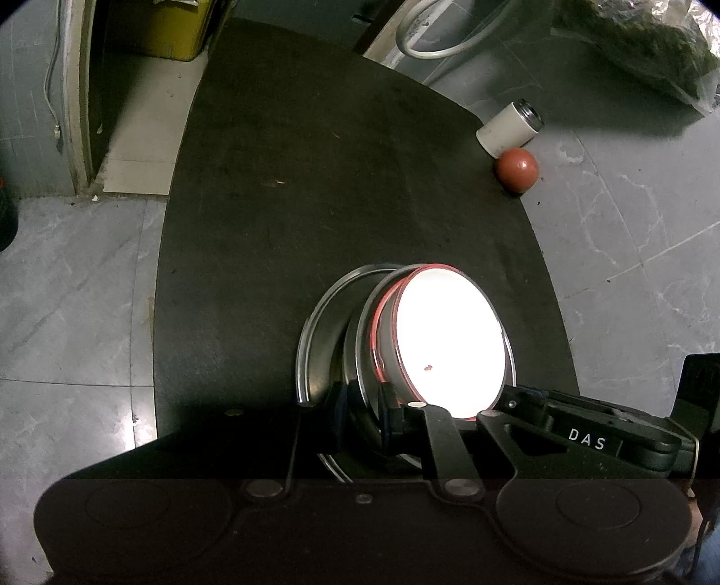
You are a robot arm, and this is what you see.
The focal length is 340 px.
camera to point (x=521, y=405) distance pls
192 mm
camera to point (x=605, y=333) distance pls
379 mm
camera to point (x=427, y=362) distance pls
161 mm
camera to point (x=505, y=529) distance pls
43 mm
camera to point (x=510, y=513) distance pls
47 mm
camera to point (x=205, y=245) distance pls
200 mm
